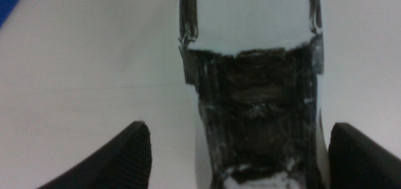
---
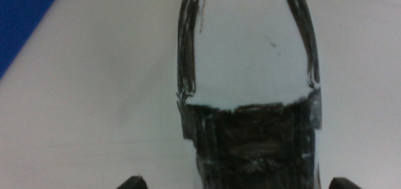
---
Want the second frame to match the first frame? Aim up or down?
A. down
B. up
A
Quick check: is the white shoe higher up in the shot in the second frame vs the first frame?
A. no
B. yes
A
